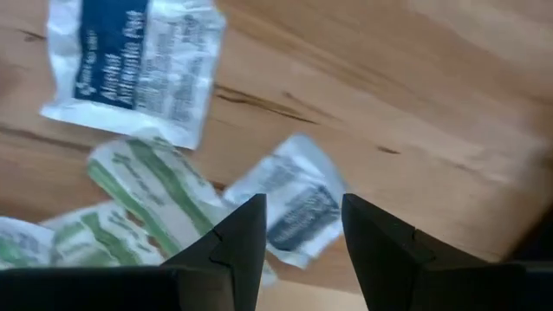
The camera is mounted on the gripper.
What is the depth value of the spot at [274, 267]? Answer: 0.132 m
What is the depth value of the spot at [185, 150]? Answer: 0.102 m
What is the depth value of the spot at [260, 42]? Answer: 0.090 m
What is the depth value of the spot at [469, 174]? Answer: 0.122 m
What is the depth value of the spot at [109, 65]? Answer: 0.087 m
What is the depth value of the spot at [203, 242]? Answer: 0.068 m
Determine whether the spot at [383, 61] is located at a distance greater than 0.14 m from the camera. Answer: nope
